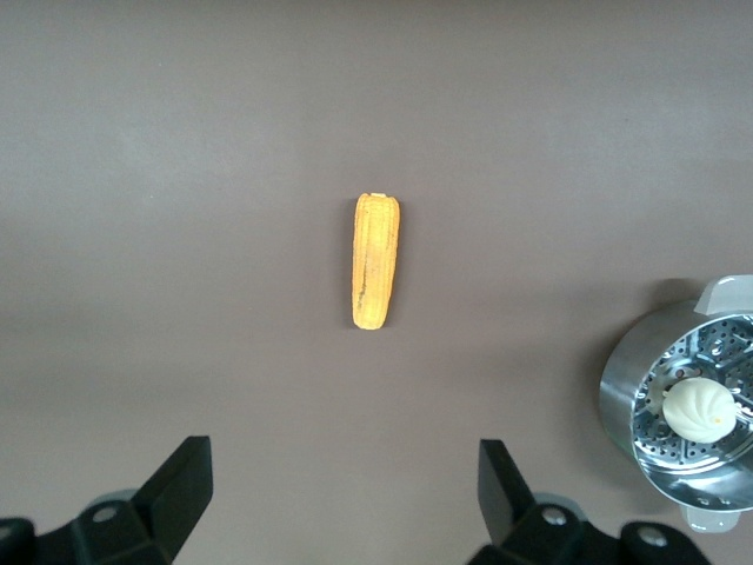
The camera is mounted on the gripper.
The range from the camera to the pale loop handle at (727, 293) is 49.0 cm.
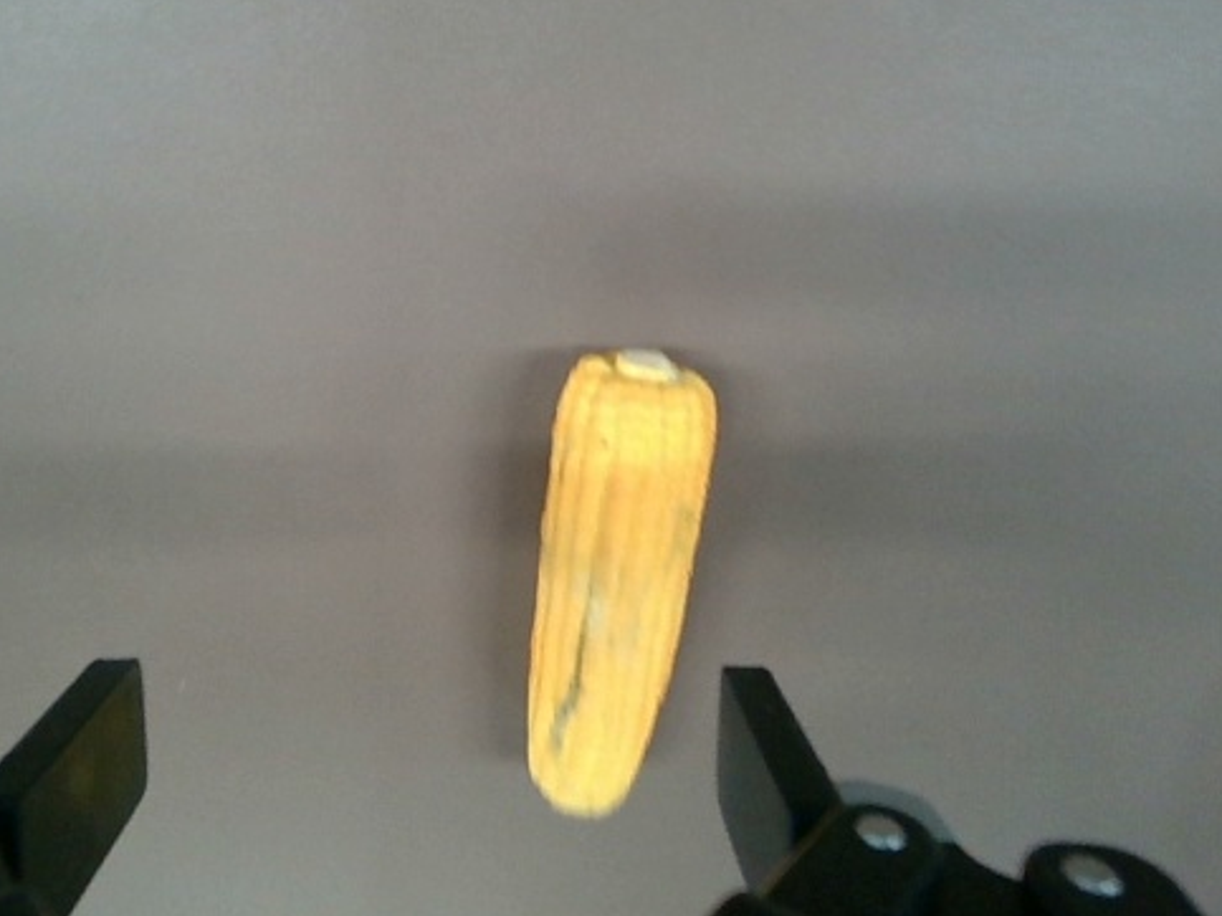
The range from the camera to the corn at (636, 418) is 28.3 cm.
